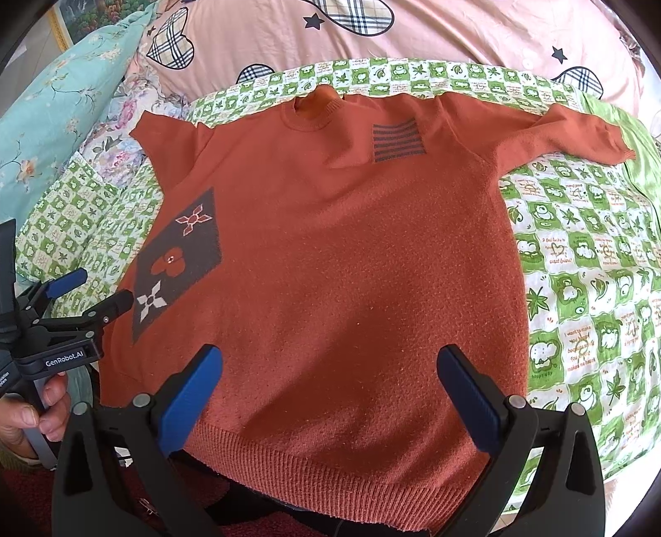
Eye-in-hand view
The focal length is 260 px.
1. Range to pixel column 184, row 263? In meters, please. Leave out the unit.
0.282
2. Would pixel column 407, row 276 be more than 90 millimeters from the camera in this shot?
yes
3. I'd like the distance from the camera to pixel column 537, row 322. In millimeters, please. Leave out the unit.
150
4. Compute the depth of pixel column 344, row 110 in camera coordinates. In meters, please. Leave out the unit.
0.343
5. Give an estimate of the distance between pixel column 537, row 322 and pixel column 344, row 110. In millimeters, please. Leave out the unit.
372
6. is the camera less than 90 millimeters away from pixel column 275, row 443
no
